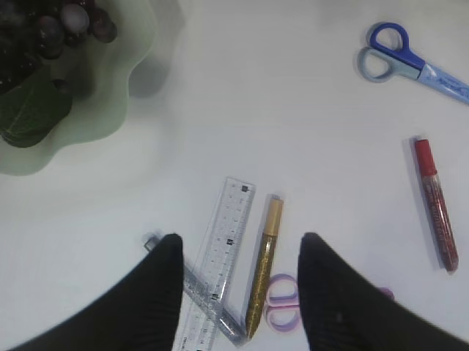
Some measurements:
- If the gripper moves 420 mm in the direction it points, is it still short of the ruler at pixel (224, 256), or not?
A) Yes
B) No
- B
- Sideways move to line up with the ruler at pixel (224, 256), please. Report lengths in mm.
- 13 mm to the left.
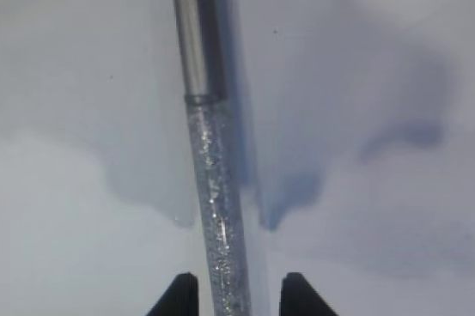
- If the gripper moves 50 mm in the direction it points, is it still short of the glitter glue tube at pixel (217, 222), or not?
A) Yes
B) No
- B
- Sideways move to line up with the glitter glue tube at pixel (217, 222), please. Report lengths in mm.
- 7 mm to the left.
